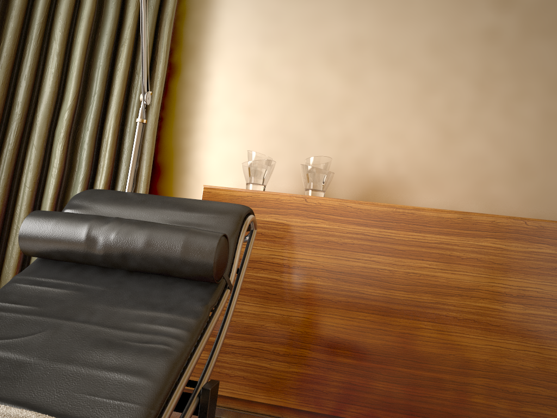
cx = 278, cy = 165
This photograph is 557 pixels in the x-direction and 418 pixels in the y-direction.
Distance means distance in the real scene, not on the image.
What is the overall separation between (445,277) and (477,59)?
116cm

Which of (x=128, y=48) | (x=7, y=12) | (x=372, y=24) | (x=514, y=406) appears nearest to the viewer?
(x=514, y=406)

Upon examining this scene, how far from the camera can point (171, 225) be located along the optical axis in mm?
1288

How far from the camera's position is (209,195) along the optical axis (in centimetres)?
203

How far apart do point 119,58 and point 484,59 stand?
5.85 feet

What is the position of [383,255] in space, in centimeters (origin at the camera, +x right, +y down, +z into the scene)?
(41, 35, 187)

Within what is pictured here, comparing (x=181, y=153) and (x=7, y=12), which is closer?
(x=7, y=12)

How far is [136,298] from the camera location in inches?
47.6

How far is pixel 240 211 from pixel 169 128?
129 cm

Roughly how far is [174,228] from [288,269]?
0.77 meters

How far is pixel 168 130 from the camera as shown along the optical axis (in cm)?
259

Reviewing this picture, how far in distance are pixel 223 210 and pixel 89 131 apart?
1068 millimetres

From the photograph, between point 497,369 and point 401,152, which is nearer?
point 497,369

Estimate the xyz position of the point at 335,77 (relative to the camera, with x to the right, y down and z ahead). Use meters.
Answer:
(0.29, -0.46, 2.49)

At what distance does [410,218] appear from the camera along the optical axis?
1876 millimetres

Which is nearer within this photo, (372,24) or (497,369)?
(497,369)

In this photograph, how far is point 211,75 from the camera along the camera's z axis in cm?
260

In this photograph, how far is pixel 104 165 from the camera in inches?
86.9

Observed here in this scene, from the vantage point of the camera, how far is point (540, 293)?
1755mm

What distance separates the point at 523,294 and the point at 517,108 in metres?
0.96

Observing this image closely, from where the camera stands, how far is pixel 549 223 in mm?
1791

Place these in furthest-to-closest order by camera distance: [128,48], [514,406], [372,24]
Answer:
[372,24] → [128,48] → [514,406]

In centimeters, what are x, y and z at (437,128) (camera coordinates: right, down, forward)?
(78, -18, 236)
